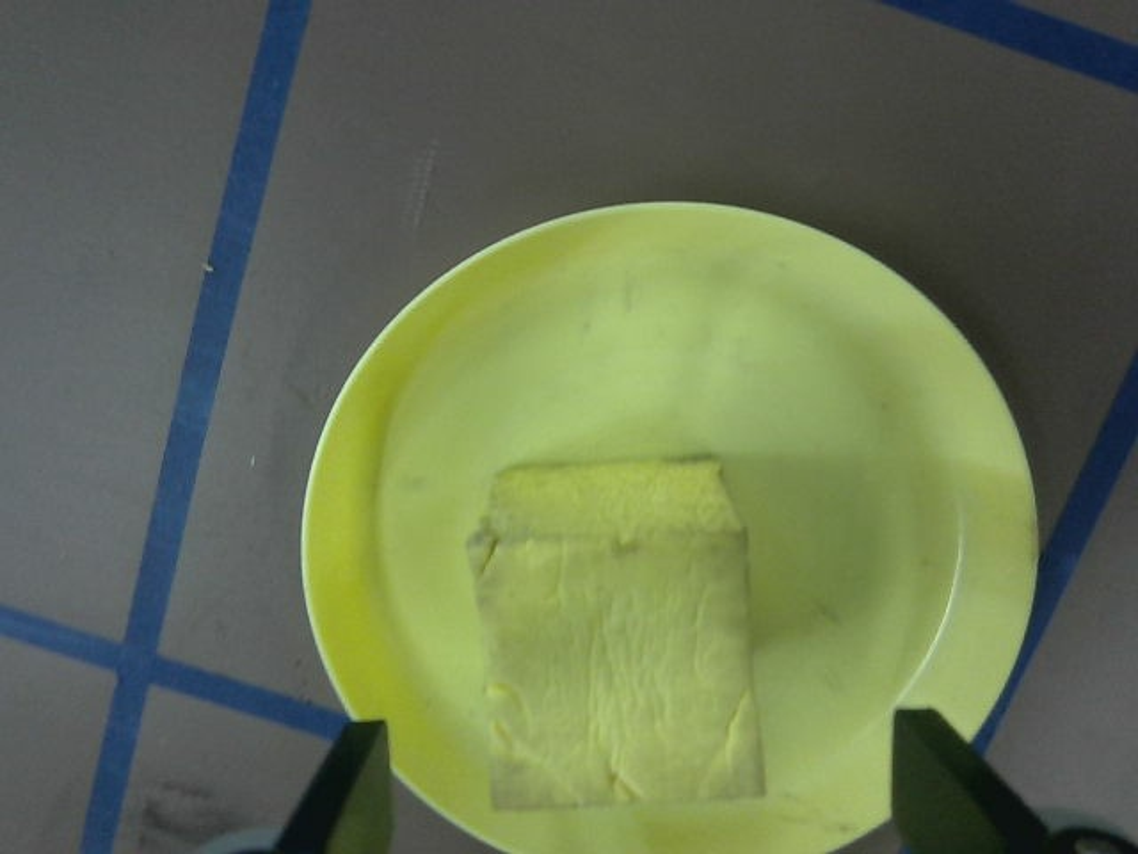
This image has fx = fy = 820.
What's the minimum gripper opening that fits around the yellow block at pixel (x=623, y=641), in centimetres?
5.3cm
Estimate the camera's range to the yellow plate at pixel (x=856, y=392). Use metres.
0.211m
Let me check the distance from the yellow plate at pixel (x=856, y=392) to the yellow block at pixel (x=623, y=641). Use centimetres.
9.3cm
